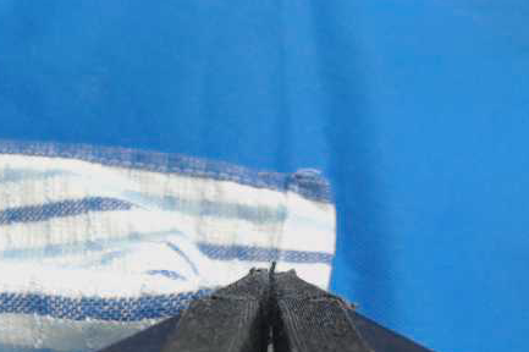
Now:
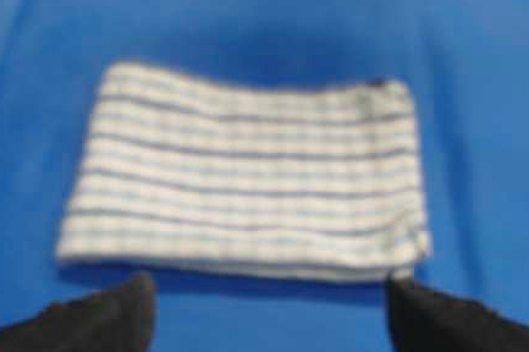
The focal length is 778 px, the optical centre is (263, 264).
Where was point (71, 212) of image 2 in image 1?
out of view
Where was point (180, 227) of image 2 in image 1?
out of view
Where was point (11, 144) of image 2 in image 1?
out of view
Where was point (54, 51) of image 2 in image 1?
out of view
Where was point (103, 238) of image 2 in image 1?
out of view
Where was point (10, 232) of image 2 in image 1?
out of view
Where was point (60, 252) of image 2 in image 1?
out of view
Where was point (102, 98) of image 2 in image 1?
out of view
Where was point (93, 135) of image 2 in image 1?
out of view
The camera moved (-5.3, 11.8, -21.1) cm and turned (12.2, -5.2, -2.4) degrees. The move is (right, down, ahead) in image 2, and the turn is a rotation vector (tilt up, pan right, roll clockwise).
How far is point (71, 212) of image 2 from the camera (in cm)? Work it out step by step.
Match in image 1: out of view, so can't triangulate
Depth by eye ≈ 40.3 cm
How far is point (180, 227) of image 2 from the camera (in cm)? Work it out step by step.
Match in image 1: out of view, so can't triangulate
Depth by eye ≈ 40.0 cm
